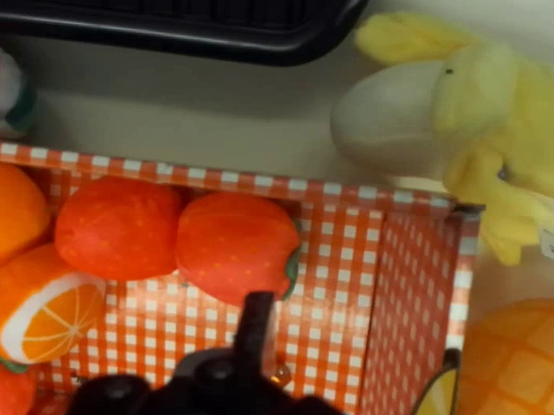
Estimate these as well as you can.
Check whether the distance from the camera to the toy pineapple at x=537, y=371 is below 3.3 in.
no
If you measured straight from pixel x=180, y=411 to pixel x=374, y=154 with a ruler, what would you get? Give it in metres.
0.14 m
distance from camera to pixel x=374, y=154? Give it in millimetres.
221 mm
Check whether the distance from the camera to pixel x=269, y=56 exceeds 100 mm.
yes
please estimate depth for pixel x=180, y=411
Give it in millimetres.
111 mm
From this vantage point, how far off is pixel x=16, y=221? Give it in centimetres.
27 cm
